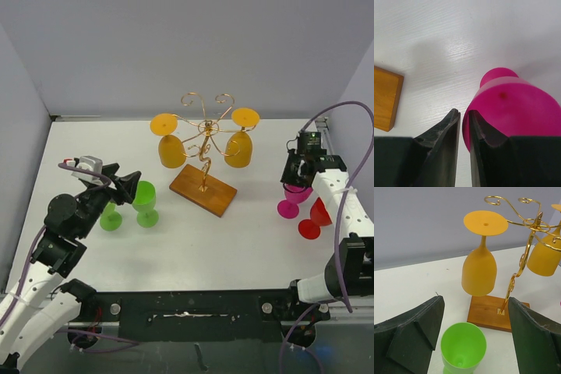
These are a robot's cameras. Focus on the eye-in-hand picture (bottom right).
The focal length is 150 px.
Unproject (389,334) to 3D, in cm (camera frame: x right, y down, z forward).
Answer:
(-3.2, 2.2, 6.5)

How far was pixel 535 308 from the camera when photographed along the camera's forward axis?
21.72 inches

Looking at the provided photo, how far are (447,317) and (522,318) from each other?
0.422 metres

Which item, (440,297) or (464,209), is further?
(464,209)

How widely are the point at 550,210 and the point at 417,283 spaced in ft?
2.603

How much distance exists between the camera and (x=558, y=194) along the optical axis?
2.449 feet

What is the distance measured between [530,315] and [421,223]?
593 millimetres

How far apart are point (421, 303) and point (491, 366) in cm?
29.4

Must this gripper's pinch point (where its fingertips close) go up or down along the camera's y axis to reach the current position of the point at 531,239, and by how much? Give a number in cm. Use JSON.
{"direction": "up", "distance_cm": 10.8}

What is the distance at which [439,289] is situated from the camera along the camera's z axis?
0.573 metres

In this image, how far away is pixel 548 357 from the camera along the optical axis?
0.057m

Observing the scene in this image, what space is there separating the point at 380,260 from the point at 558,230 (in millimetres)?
635

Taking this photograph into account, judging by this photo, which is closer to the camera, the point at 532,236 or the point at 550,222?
the point at 532,236

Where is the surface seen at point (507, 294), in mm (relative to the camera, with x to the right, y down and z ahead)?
(121, 42, 453)

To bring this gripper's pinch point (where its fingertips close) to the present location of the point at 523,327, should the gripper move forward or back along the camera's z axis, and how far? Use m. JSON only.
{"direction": "back", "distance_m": 0.060}

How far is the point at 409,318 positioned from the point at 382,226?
0.565m

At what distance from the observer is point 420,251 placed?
26.57 inches

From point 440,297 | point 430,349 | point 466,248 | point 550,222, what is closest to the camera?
point 430,349

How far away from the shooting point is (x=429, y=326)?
110mm

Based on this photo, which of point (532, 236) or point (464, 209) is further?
point (464, 209)

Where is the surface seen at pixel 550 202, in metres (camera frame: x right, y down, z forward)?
(0.433, -0.410, 0.762)

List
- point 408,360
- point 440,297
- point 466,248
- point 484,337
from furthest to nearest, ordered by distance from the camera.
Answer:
point 466,248, point 484,337, point 440,297, point 408,360

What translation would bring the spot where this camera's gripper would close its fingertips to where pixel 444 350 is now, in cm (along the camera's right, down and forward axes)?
(-5.2, 12.0, 15.1)

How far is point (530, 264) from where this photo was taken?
0.421 metres

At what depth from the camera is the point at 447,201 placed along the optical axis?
0.572m

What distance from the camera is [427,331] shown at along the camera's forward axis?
4.21 inches

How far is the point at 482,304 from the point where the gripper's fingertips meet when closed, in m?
0.377
